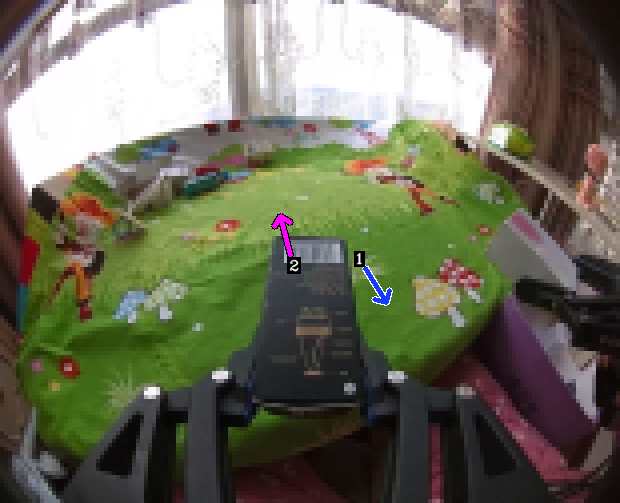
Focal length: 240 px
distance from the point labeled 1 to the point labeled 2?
Between the point labeled 1 and the point labeled 2, the distance is 19.5 centimeters.
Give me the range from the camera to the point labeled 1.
The point labeled 1 has a depth from the camera of 22.1 centimeters.
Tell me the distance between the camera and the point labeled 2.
The point labeled 2 appears at a camera distance of 33.5 centimeters.
